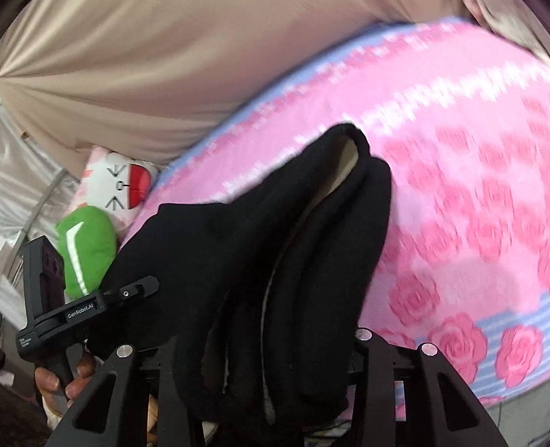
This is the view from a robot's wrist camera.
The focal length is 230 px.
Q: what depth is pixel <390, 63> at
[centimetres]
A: Around 28.4 cm
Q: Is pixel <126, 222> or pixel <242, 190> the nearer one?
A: Pixel <242, 190>
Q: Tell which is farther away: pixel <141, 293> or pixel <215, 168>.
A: Pixel <215, 168>
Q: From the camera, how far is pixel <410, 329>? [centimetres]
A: Around 9.9 cm
